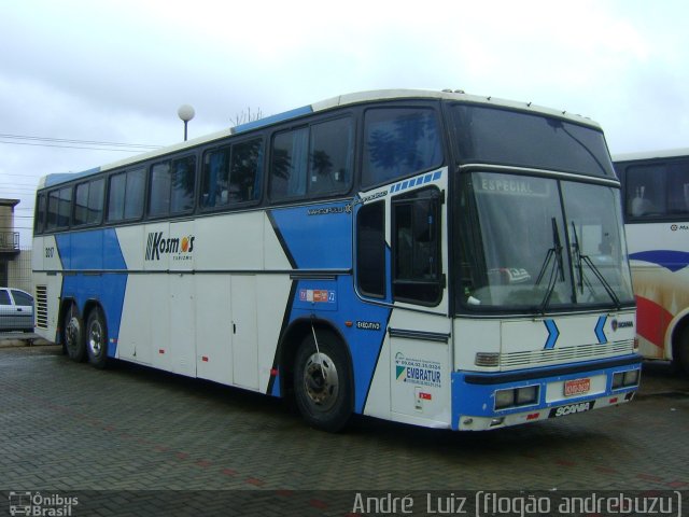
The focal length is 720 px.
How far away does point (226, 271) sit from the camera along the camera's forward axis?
9.77 meters

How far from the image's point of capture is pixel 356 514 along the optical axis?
212 inches

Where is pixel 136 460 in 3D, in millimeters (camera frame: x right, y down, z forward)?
(-2036, 1973, 7055)

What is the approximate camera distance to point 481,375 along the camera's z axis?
6.34 metres

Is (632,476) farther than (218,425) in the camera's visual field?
No

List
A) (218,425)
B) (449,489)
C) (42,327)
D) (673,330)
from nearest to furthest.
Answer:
(449,489), (218,425), (673,330), (42,327)

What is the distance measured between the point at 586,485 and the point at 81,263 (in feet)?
35.7

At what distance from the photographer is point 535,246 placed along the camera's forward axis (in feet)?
22.5

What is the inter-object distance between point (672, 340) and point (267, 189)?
23.4ft

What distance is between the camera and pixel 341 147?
7992mm

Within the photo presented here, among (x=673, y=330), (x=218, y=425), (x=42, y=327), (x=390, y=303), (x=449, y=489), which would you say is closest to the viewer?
(x=449, y=489)

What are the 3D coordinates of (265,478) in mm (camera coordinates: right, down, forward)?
(-699, 1944, 6371)

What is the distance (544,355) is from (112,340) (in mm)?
8728

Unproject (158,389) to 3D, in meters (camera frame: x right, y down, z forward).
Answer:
(-2.99, 2.11, 11.63)

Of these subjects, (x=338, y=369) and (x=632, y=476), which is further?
(x=338, y=369)

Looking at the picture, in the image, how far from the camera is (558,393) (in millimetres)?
6852

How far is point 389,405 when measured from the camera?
720 centimetres

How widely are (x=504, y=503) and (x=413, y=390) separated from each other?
5.13ft

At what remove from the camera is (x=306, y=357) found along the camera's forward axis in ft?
27.8

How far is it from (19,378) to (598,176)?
33.4ft

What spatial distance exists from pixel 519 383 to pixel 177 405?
546cm

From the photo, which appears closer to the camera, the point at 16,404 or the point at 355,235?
the point at 355,235

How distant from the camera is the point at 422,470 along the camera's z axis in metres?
6.63
